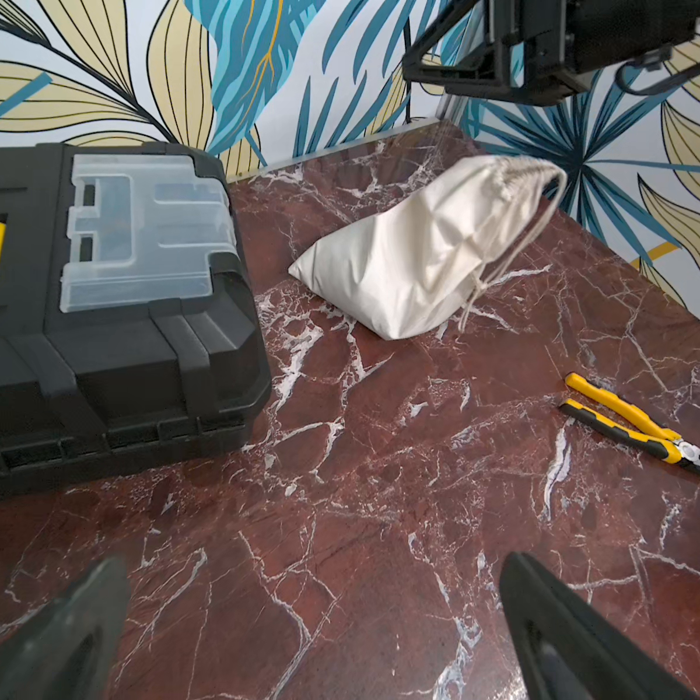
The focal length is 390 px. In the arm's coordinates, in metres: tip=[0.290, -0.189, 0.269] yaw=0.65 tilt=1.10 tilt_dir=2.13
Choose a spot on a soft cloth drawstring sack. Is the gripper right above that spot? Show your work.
Soft cloth drawstring sack: at (396, 268)
Going straight down, the gripper lands at: (259, 624)
Offset right in the image ≈ 0.117 m
Offset up in the image ≈ 0.286 m
Image right, in the arm's axes = (cos(yaw), sin(yaw)) = (cos(0.65), sin(0.65)) = (0.796, 0.605)
Image up, in the arm's axes = (-sin(yaw), cos(yaw)) = (-0.605, 0.796)
Move = offset right × image right + offset up × image up = 0.117 × (0.796, 0.605) + 0.286 × (-0.605, 0.796) = (-0.080, 0.298) m
New position = tip + move = (0.290, -0.189) + (-0.080, 0.298) = (0.210, 0.109) m
Distance to move = √((-0.080)² + 0.298²) = 0.309 m
Lined up (within 0.02 m)? 0.309 ≥ 0.02, so no
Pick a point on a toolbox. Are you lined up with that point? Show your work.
Toolbox: at (7, 333)
Going straight down, the gripper lands at: (259, 624)
Offset right in the image ≈ -0.145 m
Offset up in the image ≈ 0.109 m
Image right, in the arm's axes = (cos(yaw), sin(yaw)) = (cos(0.65), sin(0.65)) = (0.796, 0.605)
Image up, in the arm's axes = (-sin(yaw), cos(yaw)) = (-0.605, 0.796)
Move = offset right × image right + offset up × image up = -0.145 × (0.796, 0.605) + 0.109 × (-0.605, 0.796) = (-0.181, -0.001) m
New position = tip + move = (0.290, -0.189) + (-0.181, -0.001) = (0.109, -0.190) m
Distance to move = √((-0.181)² + (-0.001)²) = 0.181 m
Lined up (within 0.02 m)? 0.181 ≥ 0.02, so no
